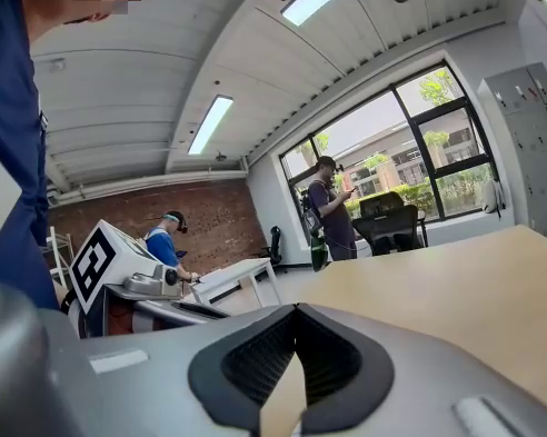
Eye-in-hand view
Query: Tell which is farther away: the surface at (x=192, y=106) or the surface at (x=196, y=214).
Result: surface at (x=196, y=214)
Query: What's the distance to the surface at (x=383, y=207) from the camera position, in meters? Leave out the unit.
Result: 1.0
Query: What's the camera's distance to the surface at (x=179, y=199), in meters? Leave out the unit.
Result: 3.2
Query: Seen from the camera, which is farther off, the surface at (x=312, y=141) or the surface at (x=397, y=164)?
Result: surface at (x=312, y=141)
